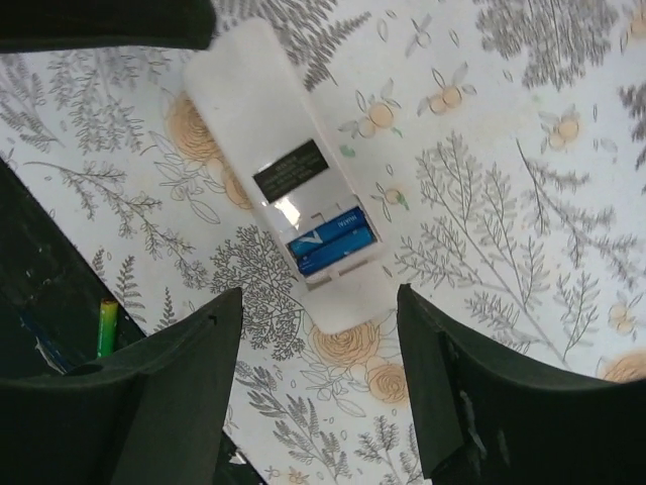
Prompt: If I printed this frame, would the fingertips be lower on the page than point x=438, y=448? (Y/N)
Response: N

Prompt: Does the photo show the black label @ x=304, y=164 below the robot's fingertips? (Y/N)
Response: N

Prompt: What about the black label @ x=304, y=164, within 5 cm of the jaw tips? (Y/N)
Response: N

